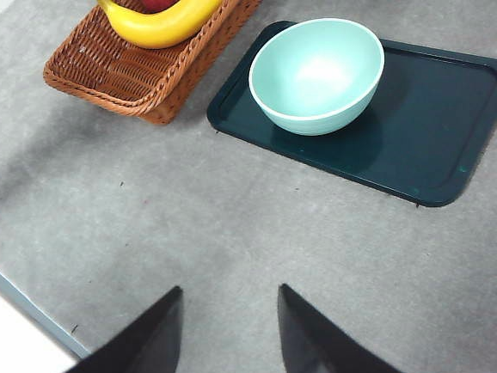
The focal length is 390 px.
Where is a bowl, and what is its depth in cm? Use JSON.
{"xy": [316, 76], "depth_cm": 40.3}
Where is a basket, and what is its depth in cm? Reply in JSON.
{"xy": [137, 78], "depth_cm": 50.2}
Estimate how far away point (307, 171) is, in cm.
37.5
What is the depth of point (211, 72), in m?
0.478
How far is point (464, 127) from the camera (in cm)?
34.2
